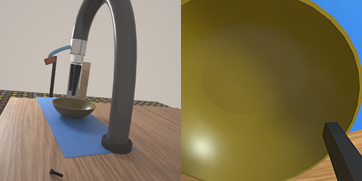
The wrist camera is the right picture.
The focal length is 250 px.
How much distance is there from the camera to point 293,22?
18.2 centimetres

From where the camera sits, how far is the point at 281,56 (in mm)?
215

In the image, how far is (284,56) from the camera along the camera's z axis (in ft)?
0.707

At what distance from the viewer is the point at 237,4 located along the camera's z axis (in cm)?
16.6

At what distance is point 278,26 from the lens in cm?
19.2

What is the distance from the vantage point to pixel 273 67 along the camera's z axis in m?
0.220

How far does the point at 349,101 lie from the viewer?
19.8 cm
